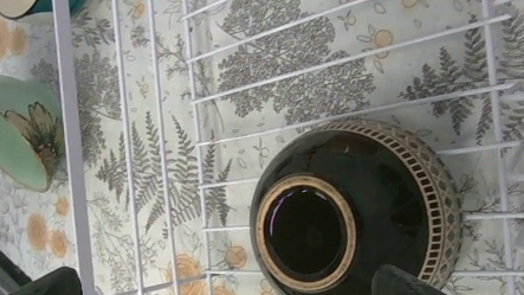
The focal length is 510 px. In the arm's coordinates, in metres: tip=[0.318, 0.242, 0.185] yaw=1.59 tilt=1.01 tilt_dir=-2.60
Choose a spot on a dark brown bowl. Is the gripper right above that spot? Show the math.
Dark brown bowl: at (355, 220)
Going straight down, the gripper lands at: (362, 246)
Offset right in the image ≈ -0.003 m
Offset up in the image ≈ 0.011 m
Image right, in the arm's axes = (cos(yaw), sin(yaw)) = (cos(1.59), sin(1.59)) = (-0.019, 1.000)
Image up, in the arm's axes = (-sin(yaw), cos(yaw)) = (-1.000, -0.019)
Move = offset right × image right + offset up × image up = -0.003 × (-0.019, 1.000) + 0.011 × (-1.000, -0.019) = (-0.011, -0.003) m
New position = tip + move = (0.318, 0.242) + (-0.011, -0.003) = (0.307, 0.239) m
Distance to move = √((-0.011)² + (-0.003)²) = 0.011 m
Lined up (within 0.02 m)? 0.011 < 0.02, so yes
